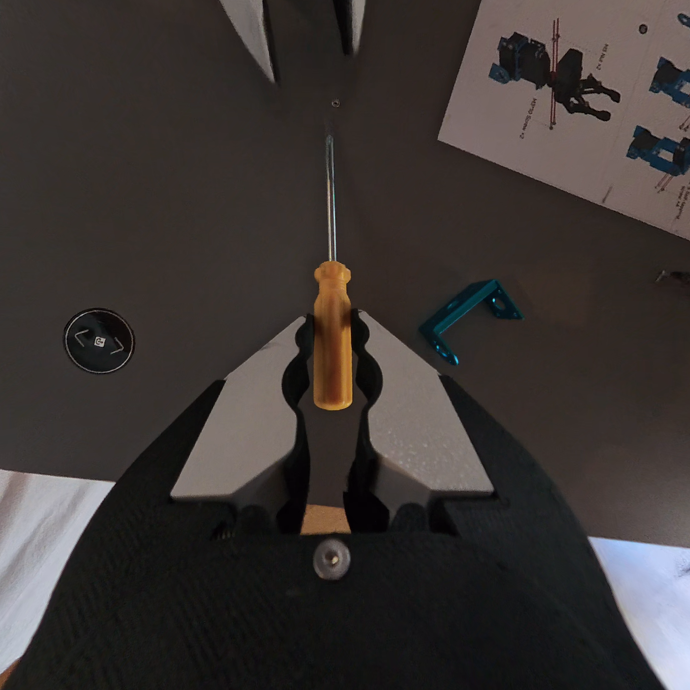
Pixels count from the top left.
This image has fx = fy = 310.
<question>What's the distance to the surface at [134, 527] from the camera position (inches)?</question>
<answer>2.3 in, roughly.</answer>
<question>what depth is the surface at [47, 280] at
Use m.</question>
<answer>Roughly 0.156 m from the viewpoint.</answer>
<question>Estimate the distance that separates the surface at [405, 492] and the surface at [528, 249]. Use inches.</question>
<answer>About 6.9 in.</answer>
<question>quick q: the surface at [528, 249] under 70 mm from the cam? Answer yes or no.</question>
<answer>No.</answer>
